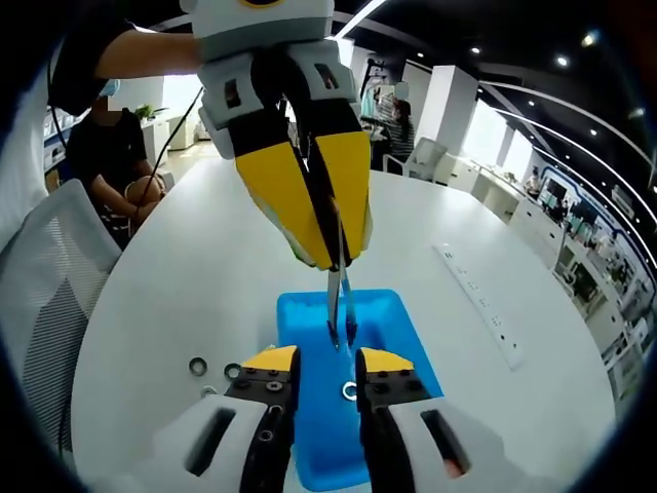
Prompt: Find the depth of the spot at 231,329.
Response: roughly 20.1 centimetres

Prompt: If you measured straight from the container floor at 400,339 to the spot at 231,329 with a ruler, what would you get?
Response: roughly 17.4 centimetres

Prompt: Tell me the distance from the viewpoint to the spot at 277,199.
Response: roughly 6.8 centimetres

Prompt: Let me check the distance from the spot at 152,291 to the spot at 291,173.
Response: roughly 26.1 centimetres

